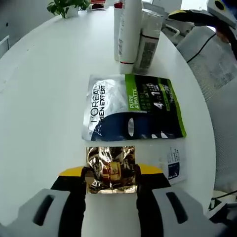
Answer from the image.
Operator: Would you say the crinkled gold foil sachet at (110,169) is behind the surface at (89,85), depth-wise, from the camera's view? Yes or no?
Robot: No
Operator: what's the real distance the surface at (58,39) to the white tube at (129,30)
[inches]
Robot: A straight line from the surface at (58,39) to the white tube at (129,30) would be 13.6 in long.
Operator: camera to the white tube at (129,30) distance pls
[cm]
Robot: From the viewpoint of this photo, the white tube at (129,30) is 9.7 cm away.
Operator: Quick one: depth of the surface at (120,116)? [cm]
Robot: Along the camera's viewing axis, the surface at (120,116) is 14.4 cm out.
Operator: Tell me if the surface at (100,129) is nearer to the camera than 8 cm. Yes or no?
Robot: No
